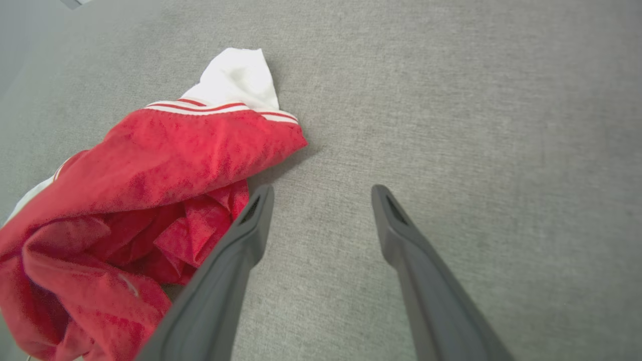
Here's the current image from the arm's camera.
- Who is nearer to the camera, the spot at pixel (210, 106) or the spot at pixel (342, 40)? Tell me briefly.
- The spot at pixel (210, 106) is in front.
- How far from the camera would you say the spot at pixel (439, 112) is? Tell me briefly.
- 16.7 cm, roughly.
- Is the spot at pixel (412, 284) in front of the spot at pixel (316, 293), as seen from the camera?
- yes
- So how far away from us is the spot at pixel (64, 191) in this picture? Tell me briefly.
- Roughly 11.7 cm.
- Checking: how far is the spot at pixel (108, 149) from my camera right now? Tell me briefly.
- 13.5 cm, roughly.
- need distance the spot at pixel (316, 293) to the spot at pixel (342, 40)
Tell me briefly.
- I'd say 20.1 cm.
